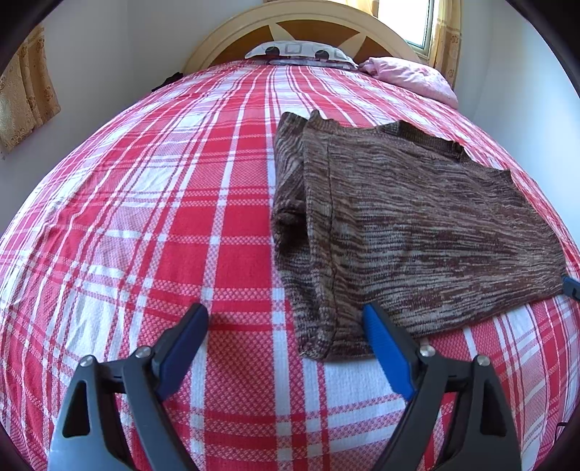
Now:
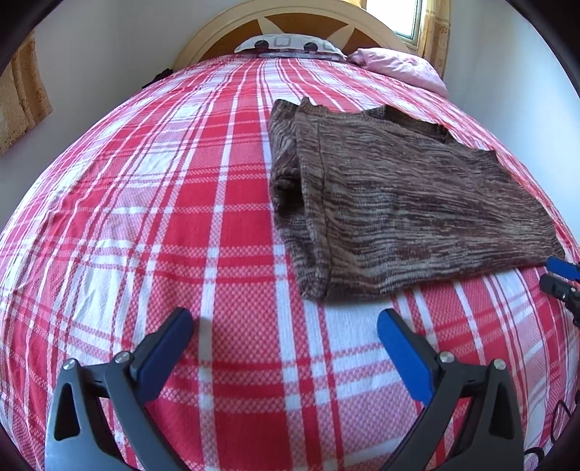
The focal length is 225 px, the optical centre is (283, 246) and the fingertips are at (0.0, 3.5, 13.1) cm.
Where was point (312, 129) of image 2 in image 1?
[321, 149]
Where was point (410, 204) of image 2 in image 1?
[424, 243]
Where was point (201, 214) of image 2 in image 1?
[196, 245]
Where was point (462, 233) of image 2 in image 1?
[477, 271]
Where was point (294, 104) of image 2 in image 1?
[303, 118]
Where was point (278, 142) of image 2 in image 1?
[283, 163]
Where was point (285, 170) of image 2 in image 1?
[289, 203]
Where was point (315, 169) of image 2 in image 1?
[323, 204]
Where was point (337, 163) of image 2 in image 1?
[347, 193]
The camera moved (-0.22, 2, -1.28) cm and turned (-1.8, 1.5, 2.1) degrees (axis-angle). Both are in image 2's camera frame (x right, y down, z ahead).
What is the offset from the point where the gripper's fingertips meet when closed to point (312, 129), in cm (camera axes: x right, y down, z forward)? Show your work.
In image 1: (321, 149)
Lens distortion: too large to triangulate
Estimated depth ~ 18.6 cm
Right of the camera ~ 2.6 cm
Down from the camera ~ -10.8 cm
From the fingertips = (right, down, depth) - fingertips = (2.6, -10.8, 18.6) - (0.0, 3.5, 13.1) = (2.6, -14.3, 5.5) cm
Between the fingers? no
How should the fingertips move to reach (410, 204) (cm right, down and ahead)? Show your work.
In image 1: (424, 243)
Lens distortion: too large to triangulate
Estimated depth ~ 14.4 cm
Right of the camera ~ 9.3 cm
Down from the camera ~ -3.1 cm
From the fingertips = (right, down, depth) - fingertips = (9.3, -3.1, 14.4) - (0.0, 3.5, 13.1) = (9.3, -6.6, 1.3) cm
Between the fingers? no
